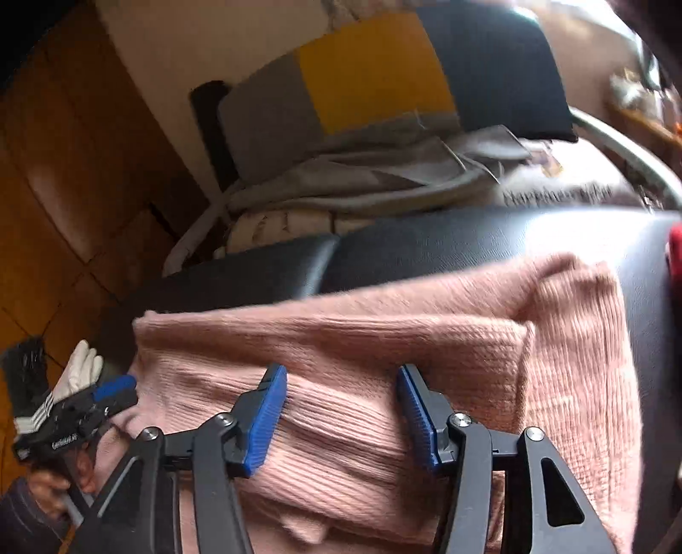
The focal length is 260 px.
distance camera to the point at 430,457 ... 6.4 cm.
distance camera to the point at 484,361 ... 10.1 cm.
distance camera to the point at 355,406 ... 11.2 cm.
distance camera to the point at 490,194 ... 39.6 cm.
